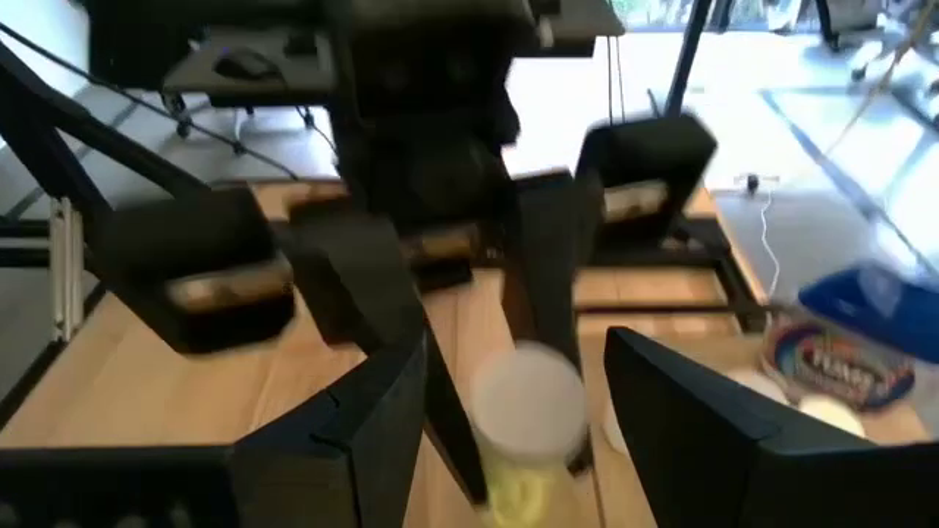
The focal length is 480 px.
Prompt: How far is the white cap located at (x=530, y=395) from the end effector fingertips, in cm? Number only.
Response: 1.2

